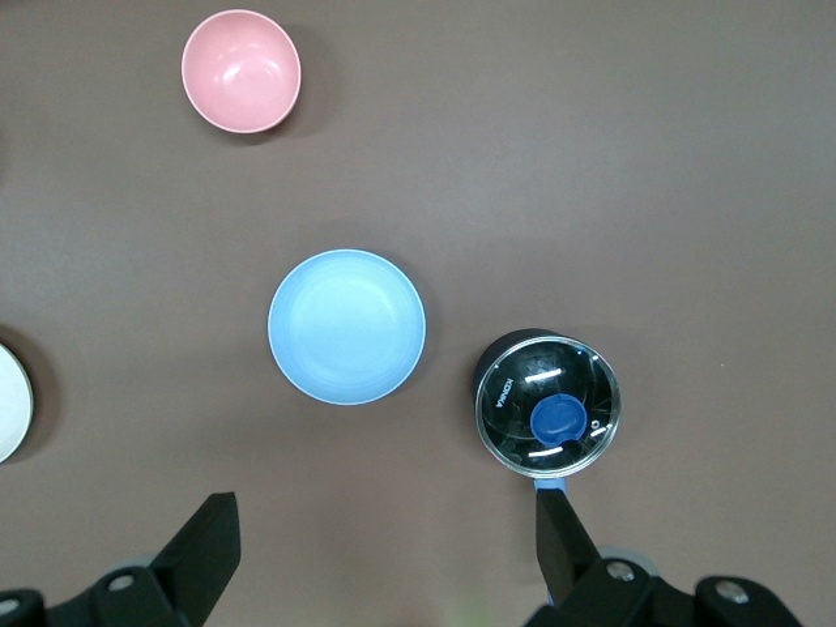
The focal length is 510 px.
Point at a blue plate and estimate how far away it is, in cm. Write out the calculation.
Position in the image: (346, 323)
Endpoints: (268, 327), (425, 327)
Apparent size = 425 − 268 = 157 px
Real size ≈ 19.8 cm
Distance from the camera = focal length × real size ÷ apparent size = 510 × 19.8 ÷ 157 = 64.3 cm
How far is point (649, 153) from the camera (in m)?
0.632
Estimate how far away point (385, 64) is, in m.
0.620
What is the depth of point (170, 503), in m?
0.685
